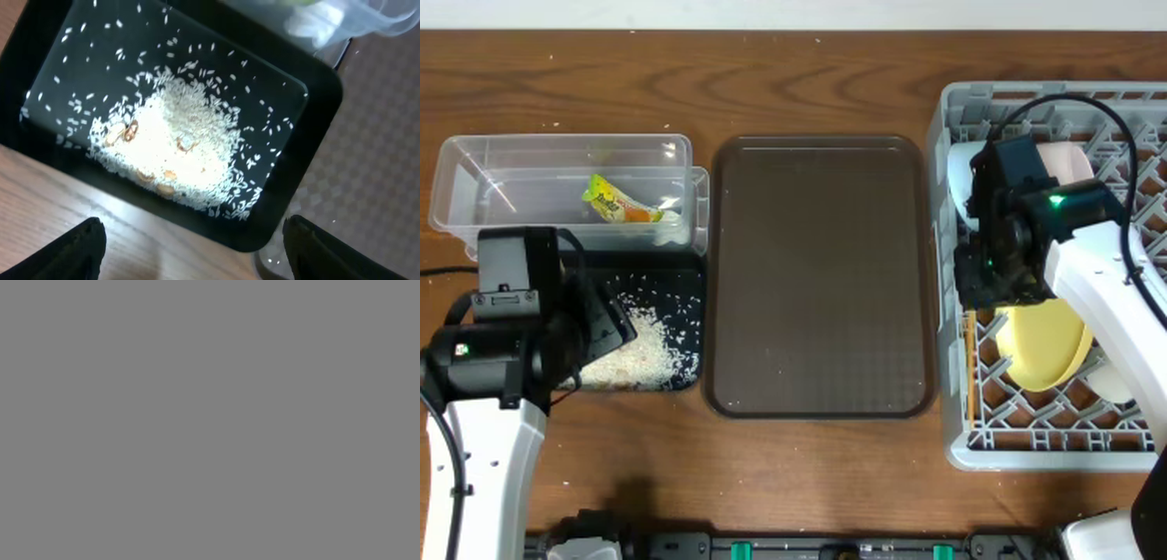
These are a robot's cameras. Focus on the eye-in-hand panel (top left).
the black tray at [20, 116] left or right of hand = left
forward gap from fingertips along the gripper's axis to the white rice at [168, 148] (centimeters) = 14.9
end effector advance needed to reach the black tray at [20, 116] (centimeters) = 14.9
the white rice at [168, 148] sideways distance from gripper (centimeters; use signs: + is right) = -2.3
